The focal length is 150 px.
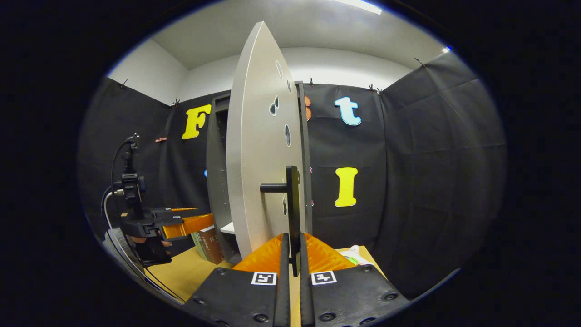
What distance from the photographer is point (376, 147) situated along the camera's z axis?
38.86 inches

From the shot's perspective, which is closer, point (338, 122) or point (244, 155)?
point (244, 155)

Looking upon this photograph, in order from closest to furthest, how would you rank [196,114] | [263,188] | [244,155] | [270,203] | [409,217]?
[244,155]
[263,188]
[270,203]
[409,217]
[196,114]

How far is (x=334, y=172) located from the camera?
98.6 centimetres

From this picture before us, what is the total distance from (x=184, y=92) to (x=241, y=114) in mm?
1682

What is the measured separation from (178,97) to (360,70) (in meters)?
1.937

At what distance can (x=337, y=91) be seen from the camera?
1.017 m

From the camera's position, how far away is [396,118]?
86.1cm

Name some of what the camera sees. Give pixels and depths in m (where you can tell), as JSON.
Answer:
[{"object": "table", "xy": [181, 272]}, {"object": "handle", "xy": [292, 213], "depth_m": 0.126}, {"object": "books", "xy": [208, 243], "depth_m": 0.595}]

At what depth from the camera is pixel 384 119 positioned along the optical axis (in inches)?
39.04

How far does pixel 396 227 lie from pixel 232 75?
2.089 metres

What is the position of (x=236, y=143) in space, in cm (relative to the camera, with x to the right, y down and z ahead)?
(-4.6, -2.2, 11.5)

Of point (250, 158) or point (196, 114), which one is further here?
point (196, 114)

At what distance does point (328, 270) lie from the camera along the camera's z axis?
0.231 ft

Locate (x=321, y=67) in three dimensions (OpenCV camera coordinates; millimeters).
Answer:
(281, -1073, 1073)

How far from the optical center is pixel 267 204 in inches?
6.08

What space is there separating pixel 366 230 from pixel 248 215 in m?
1.215

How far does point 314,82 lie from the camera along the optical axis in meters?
1.063
